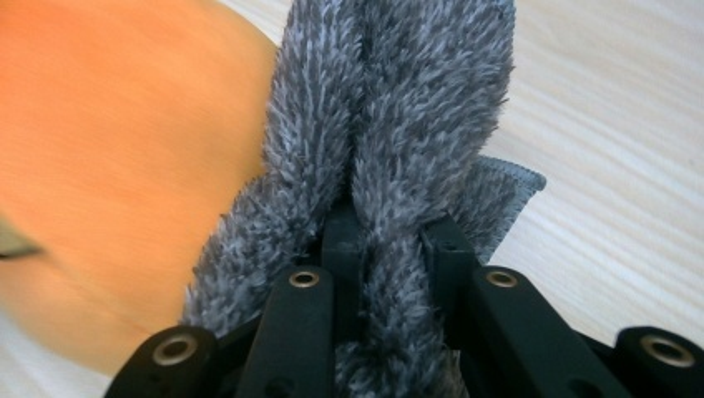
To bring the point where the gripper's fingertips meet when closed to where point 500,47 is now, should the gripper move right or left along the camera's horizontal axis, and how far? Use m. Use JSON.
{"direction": "right", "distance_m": 0.027}

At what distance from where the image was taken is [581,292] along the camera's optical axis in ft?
0.556

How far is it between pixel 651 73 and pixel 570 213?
4.46 inches

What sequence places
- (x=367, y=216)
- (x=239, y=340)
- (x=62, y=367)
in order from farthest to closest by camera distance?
1. (x=62, y=367)
2. (x=367, y=216)
3. (x=239, y=340)

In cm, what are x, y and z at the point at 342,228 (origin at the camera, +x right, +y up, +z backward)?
(-0.2, -0.7, -8.7)

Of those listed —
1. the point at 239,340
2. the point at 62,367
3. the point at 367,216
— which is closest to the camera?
the point at 239,340

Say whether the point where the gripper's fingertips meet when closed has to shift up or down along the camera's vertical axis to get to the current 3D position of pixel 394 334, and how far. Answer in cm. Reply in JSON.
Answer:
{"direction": "down", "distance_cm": 2.1}

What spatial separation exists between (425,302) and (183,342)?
0.159ft

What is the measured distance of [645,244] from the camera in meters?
0.178

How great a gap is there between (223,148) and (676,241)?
0.711 ft

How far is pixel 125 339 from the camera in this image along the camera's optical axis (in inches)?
3.87

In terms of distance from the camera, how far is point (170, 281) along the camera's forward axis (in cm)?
9.7

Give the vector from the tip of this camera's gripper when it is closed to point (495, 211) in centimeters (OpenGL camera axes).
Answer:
(4.2, 0.4, -1.5)

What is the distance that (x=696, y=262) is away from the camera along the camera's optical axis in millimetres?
175

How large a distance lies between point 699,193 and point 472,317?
202mm

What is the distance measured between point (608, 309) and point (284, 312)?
17.1 cm

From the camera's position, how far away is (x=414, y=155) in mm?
86

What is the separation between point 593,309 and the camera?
6.56 inches

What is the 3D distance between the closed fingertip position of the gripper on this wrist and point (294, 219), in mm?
32

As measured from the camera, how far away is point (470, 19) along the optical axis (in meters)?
0.083

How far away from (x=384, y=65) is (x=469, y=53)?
20mm

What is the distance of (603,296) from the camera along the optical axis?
0.555 ft

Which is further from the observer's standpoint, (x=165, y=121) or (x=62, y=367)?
(x=62, y=367)

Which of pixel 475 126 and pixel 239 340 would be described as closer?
pixel 239 340

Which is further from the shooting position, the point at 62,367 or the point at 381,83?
the point at 62,367

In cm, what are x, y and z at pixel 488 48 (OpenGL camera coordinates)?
(3.3, 3.6, -8.5)

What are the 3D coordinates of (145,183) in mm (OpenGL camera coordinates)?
(-56, 5, -97)
